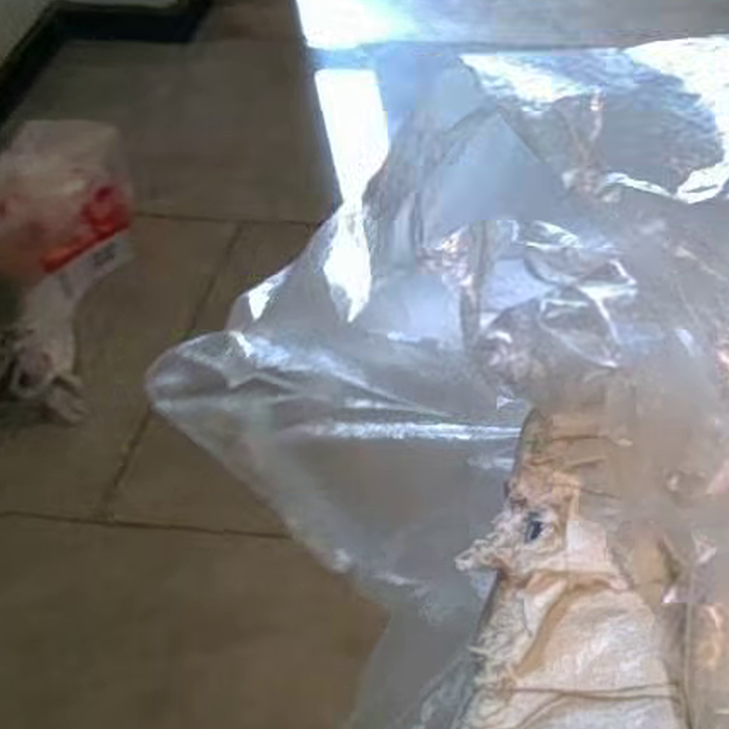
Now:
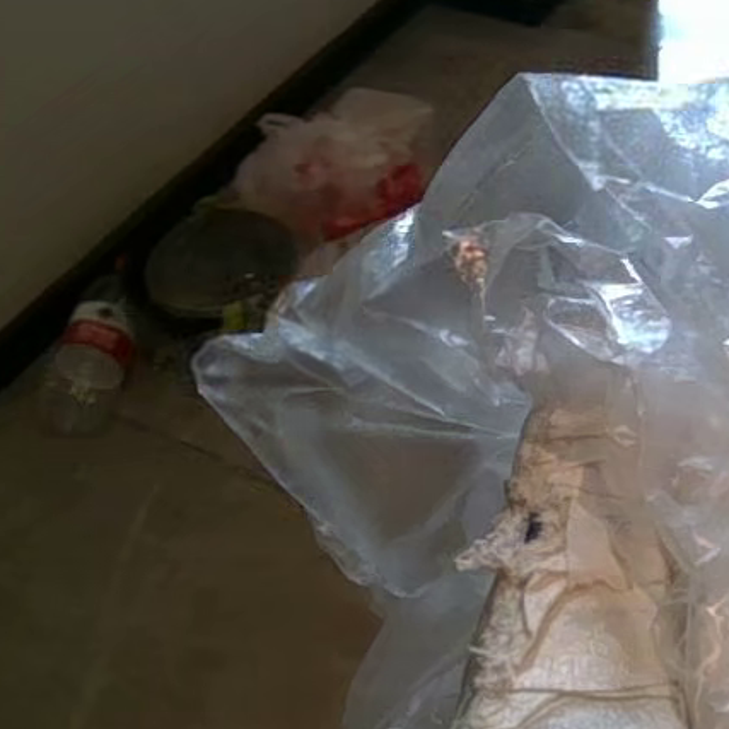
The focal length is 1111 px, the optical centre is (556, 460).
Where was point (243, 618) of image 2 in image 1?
[76, 648]
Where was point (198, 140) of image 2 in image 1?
out of view
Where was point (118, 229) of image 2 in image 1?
out of view
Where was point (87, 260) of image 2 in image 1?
out of view
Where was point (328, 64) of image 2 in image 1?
out of view
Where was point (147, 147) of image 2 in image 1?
out of view
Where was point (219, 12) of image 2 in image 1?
out of view
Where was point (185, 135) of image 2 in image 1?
out of view
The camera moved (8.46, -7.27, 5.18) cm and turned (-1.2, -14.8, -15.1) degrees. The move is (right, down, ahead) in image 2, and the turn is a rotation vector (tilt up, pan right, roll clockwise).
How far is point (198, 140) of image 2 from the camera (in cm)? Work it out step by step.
Match in image 1: out of view, so can't triangulate
Depth ≈ 124.5 cm
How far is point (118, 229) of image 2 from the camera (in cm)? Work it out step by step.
Match in image 1: out of view, so can't triangulate
Depth ≈ 118.5 cm
